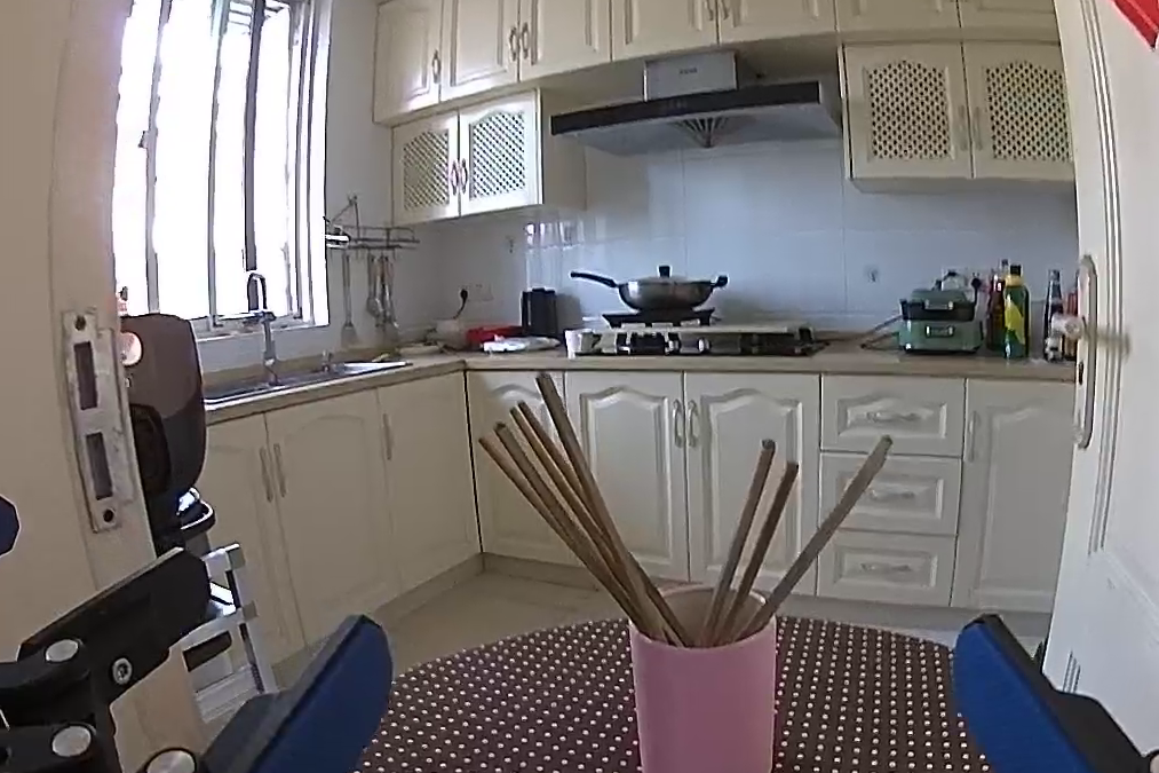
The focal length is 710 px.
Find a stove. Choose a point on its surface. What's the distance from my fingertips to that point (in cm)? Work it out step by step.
Where the fingertips would meet: at (676, 620), depth ≈ 12.9 cm
Stove: at (658, 337), depth ≈ 226.2 cm
Ahead = object depth − fingertip depth = 226.2 − 12.9 = 213.3 cm
Right of the fingertips ≈ -3.9 cm
Down from the fingertips ≈ -31.3 cm
Total distance = √(ahead² + right² + down²) = √(213.3² + (-3.9)² + (-31.3)²) = 215.6 cm
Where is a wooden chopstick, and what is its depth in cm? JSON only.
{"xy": [708, 631], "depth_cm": 35.7}
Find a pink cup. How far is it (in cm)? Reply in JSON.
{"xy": [703, 703], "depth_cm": 34.8}
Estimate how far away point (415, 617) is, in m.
2.077
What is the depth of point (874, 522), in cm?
192.3
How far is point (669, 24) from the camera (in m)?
2.015
